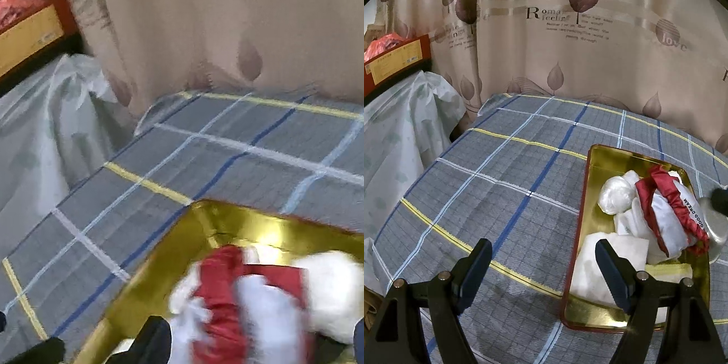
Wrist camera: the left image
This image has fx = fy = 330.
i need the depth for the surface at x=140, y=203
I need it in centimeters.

40.7

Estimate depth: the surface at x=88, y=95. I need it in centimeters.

86.9

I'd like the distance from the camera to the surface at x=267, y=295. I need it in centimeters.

16.2

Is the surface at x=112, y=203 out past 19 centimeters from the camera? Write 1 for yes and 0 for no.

1

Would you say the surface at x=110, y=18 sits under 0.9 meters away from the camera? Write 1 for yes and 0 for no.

1

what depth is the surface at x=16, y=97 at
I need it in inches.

30.5

